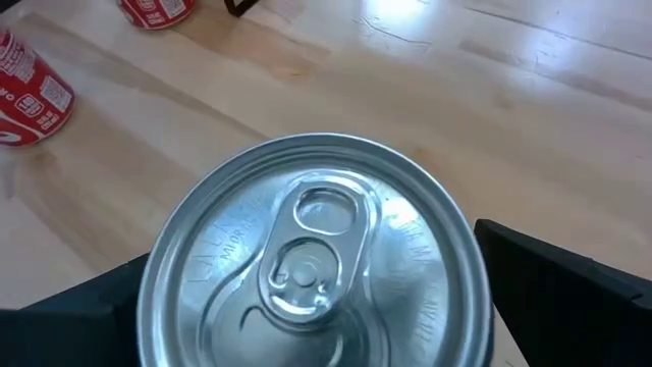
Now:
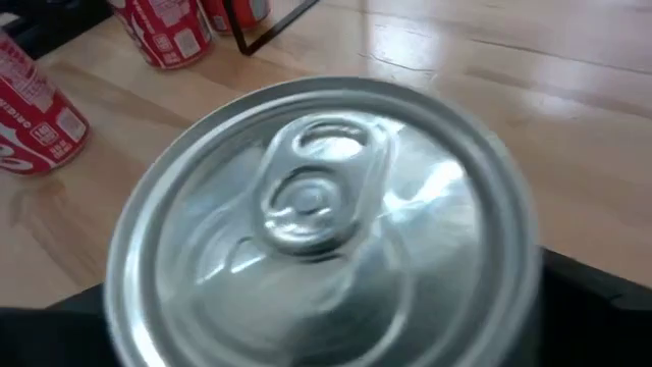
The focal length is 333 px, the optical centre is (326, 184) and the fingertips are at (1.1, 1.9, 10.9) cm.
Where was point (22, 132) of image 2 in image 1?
[6, 104]
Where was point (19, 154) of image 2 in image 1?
[5, 126]
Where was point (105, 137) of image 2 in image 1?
[92, 105]
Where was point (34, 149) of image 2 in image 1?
[20, 121]
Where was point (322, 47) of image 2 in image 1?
[314, 8]
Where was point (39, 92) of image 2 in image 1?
[18, 61]
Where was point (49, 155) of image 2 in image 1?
[36, 126]
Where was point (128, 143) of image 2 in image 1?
[117, 113]
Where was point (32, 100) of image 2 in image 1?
[12, 70]
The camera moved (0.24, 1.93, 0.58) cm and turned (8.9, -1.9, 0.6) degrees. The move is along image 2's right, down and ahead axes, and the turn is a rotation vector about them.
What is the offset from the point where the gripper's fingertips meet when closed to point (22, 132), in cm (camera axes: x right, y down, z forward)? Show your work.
Match in image 1: (6, 104)
Lens distortion: small
Corrected for the turn = (6, 104) rotated by (-8.9, 1.9, -0.6) degrees = (33, 162)
Shift in y = 162 - 132 = 30 px
Pixels from centre = 162 - 184 = -22 px
Depth = (focal length · move down - pixels from centre · move ahead) / shift = (333 · 1.93 - (-22) · 0.58) / 30 = (642.69 - (-12.76)) / 30 = 655.45 / 30 = 21.8 cm
Right of the camera ≈ -20.1 cm
Down from the camera ≈ -3.5 cm
From the fingertips = (right, down, depth) - fingertips = (-20.1, -3.5, 21.8) - (1.1, 1.9, 10.9) = (-21.2, -5.4, 10.9) cm
Between the fingers? no
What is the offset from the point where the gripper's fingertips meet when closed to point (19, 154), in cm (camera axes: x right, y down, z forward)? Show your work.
Match in image 1: (5, 126)
Lens distortion: small
Corrected for the turn = (5, 126) rotated by (-8.9, 1.9, -0.6) degrees = (29, 182)
Shift in y = 182 - 154 = 28 px
Pixels from centre = 182 - 184 = -2 px
Depth = (focal length · move down - pixels from centre · move ahead) / shift = (333 · 1.93 - (-2) · 0.58) / 28 = (642.69 - (-1.16)) / 28 = 643.85 / 28 = 23.0 cm
Right of the camera ≈ -21.4 cm
Down from the camera ≈ -2.1 cm
From the fingertips = (right, down, depth) - fingertips = (-21.4, -2.1, 23.0) - (1.1, 1.9, 10.9) = (-22.5, -4.0, 12.1) cm
Between the fingers? no
